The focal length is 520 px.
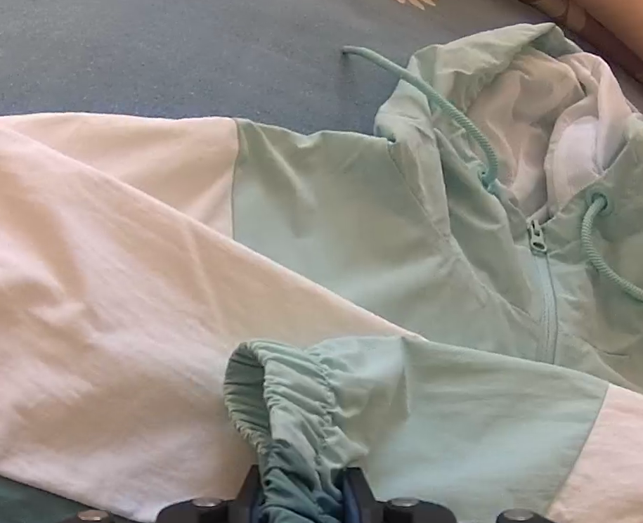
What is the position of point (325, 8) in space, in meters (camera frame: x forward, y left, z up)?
(0.361, -0.004, 0.191)

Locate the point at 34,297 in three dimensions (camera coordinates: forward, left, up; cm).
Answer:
(14.8, 9.0, -0.8)

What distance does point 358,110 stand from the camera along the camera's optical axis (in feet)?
0.984

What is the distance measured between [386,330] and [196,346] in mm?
65

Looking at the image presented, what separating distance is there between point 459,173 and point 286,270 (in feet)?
0.401

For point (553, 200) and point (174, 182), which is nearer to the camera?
point (174, 182)

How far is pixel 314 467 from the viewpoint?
125mm

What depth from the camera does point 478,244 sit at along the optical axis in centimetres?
24.6

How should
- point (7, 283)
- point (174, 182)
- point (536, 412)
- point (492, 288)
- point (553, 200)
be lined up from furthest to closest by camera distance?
point (553, 200) > point (492, 288) > point (174, 182) > point (536, 412) > point (7, 283)

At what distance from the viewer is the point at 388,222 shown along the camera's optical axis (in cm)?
23.6

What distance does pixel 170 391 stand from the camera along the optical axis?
154 mm

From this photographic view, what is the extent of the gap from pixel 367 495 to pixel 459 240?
162mm

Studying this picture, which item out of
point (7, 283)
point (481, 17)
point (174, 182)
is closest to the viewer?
point (7, 283)

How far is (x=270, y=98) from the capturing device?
27.6 centimetres

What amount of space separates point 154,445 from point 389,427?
0.073 meters

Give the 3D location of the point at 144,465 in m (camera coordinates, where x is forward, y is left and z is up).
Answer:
(0.142, 0.053, -0.059)

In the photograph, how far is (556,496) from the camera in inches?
6.00

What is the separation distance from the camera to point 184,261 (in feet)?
0.563

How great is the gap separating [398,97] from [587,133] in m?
0.132

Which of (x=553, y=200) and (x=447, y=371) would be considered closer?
(x=447, y=371)

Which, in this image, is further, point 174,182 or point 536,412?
point 174,182

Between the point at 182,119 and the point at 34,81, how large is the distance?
8.7cm

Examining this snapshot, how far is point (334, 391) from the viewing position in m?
0.146
